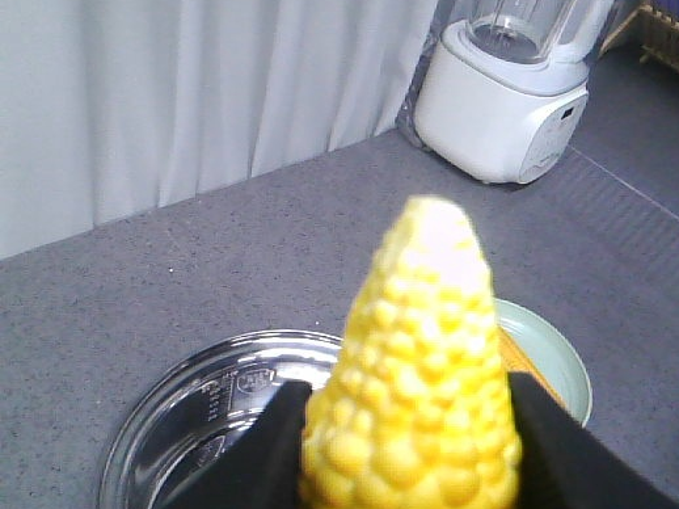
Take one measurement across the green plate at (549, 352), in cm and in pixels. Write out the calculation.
True size ~ 14.7 cm
Endpoints: (510, 302), (592, 407)
Size in pixels = sqrt((592 - 510)**2 + (407 - 302)**2) = 133 px
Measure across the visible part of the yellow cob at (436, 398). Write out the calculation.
True size ~ 3.2 cm
Endpoints: (312, 398), (509, 398)
Size in pixels = 509 - 312 = 197 px
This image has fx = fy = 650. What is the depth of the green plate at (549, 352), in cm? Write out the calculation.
Depth = focal length * true size / size in pixels = 650 * 14.7 / 133 = 71.8 cm
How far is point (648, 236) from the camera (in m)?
0.972
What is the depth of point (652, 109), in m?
1.298
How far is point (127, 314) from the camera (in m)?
0.638
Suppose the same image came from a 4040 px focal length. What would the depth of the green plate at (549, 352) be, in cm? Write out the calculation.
Depth = focal length * true size / size in pixels = 4040 * 14.7 / 133 = 446.5 cm
